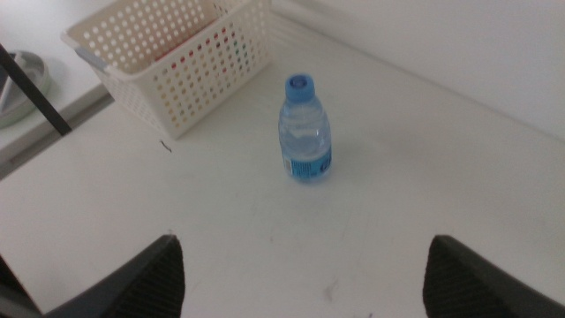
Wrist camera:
**Would you mind estimating how wide the bottle at pixel <305, 136> is in cm? Tell me briefly.**
I'd estimate 6.0 cm.

**Quick one: depth of the bottle at pixel <305, 136> in cm? Tell me briefly.**
I'd say 46.1 cm.

